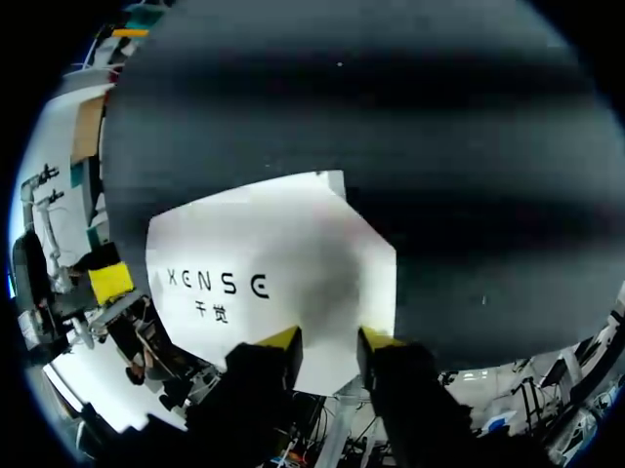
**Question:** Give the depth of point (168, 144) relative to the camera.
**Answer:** About 0.169m.

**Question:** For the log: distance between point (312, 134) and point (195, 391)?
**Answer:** About 3.775m.

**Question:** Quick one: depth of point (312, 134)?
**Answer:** About 0.124m.

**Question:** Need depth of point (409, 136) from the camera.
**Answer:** About 0.106m.

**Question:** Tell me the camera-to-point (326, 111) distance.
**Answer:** About 0.115m.

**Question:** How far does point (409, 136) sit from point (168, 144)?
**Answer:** About 0.259m.

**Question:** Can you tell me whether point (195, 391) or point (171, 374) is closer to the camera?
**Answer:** Point (171, 374).

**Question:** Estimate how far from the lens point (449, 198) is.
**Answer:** About 0.112m.

